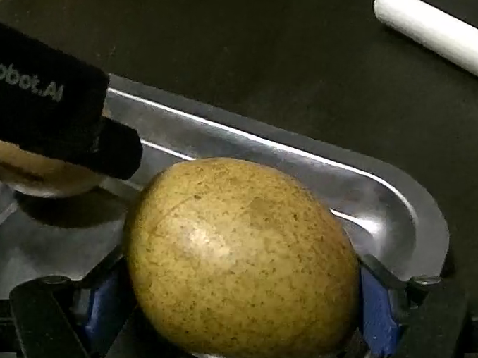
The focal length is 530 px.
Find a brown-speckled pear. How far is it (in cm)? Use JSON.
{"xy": [239, 272], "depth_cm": 11.0}
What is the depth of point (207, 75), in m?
0.27
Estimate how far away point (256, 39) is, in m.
0.30
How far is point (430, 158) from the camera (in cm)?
21.6
